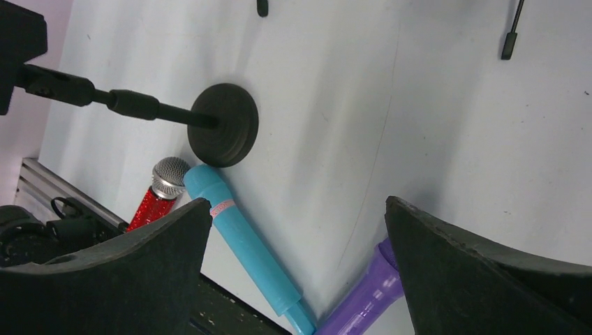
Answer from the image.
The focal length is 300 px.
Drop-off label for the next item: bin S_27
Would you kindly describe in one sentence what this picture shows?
A gripper's dark fingers are over a pale surface with a red microphone, a teal stick-like object, a purple object and a black stand with a round base.

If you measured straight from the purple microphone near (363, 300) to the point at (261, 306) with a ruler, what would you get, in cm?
Estimated: 15 cm.

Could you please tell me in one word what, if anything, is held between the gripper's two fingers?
Nothing

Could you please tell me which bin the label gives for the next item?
Bin S_27

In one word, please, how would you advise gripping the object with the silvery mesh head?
Gently

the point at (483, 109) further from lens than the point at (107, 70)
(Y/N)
N.

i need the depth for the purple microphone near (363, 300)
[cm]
27 cm or so.

